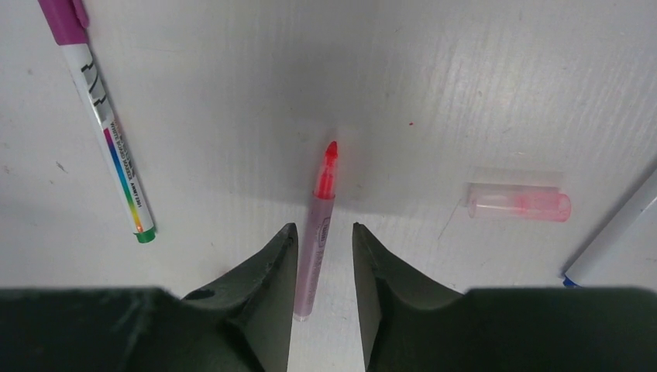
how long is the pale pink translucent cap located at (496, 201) 4.3 centimetres.
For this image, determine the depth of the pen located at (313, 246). 16.9 centimetres.
